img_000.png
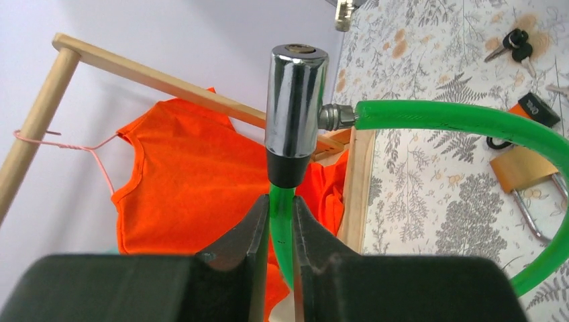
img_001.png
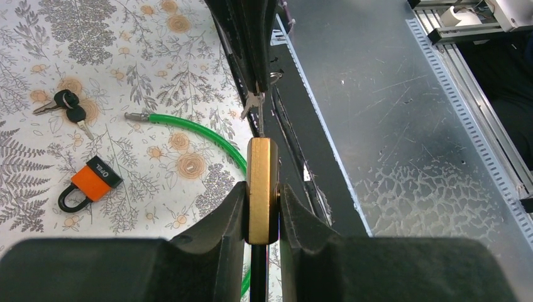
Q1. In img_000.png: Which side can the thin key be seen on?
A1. right

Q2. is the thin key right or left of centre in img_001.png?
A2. left

